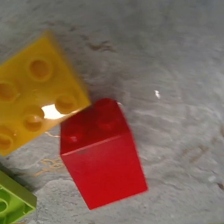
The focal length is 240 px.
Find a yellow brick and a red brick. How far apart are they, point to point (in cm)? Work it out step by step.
Yellow brick: at (19, 100), depth ≈ 9.6 cm
Red brick: at (102, 153), depth ≈ 10.2 cm
Offset in the image plane ≈ 3.9 cm
Depth offset = 10.2 − 9.6 = 0.6 cm
Distance = √(offset in the image plane² + depth offset²) = √(3.9² + 0.6²) = 3.9 cm
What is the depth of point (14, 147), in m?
0.107
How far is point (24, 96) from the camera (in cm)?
9.5
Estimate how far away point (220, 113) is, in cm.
13.9
